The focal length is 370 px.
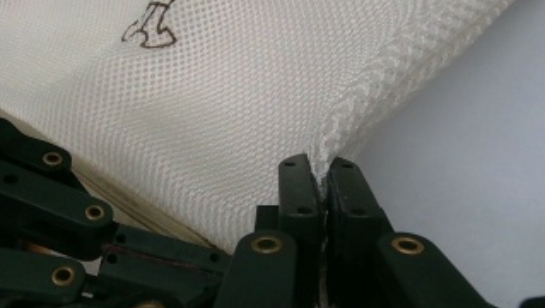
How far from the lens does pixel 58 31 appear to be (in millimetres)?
258

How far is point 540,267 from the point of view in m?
0.124

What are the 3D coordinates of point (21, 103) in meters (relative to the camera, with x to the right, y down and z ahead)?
(-0.148, -0.030, 0.224)

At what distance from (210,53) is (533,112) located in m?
0.157

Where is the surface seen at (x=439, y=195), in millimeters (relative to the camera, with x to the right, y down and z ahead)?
(67, 17, 145)

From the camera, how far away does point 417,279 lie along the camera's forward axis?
0.059m

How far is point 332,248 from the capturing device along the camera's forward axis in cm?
8.1

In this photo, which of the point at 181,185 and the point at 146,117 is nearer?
the point at 181,185

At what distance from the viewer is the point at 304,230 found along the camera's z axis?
7.7 centimetres

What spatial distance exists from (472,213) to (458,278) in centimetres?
9.2

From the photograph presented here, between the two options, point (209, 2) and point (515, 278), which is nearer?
point (515, 278)

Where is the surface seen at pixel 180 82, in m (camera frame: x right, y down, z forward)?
(-0.049, -0.038, 0.201)

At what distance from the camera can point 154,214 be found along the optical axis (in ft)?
0.532

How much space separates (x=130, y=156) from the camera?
18.2cm

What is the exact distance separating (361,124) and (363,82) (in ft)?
0.046

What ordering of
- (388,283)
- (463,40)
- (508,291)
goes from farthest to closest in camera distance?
(463,40)
(508,291)
(388,283)

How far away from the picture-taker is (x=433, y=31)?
0.134 m

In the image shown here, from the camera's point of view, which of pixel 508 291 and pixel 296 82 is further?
pixel 296 82

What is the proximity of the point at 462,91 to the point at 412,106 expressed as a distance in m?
0.024

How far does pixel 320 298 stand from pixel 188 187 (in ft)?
0.317

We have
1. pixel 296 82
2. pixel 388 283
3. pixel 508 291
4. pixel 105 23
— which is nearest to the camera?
pixel 388 283

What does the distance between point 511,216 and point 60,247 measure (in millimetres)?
150

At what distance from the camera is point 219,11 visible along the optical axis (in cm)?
21.0
